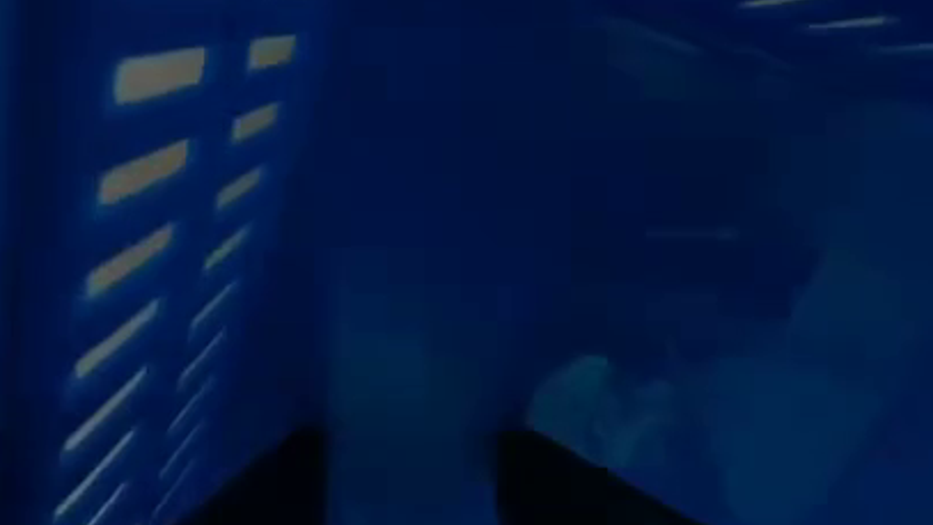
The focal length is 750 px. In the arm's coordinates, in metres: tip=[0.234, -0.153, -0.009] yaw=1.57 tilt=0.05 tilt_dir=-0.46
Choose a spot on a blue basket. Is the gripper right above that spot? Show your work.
Blue basket: pixel (438, 179)
Spot straight below the gripper: (423, 459)
Error right in the picture ≈ 0.000 m
Error up in the picture ≈ 0.042 m
Picture right, in the arm's axes = (cos(yaw), sin(yaw)) = (cos(1.57), sin(1.57)) = (0.001, 1.000)
Picture up, in the arm's axes = (-sin(yaw), cos(yaw)) = (-1.000, 0.001)
Move = error right × picture right + error up × picture up = 0.000 × (0.001, 1.000) + 0.042 × (-1.000, 0.001) = (-0.042, 0.000) m
Goal = tip + move = (0.234, -0.153) + (-0.042, 0.000) = (0.192, -0.153) m
Distance to move = √((-0.042)² + 0.000²) = 0.042 m
Lined up (within 0.02 m)? 0.042 ≥ 0.02, so no
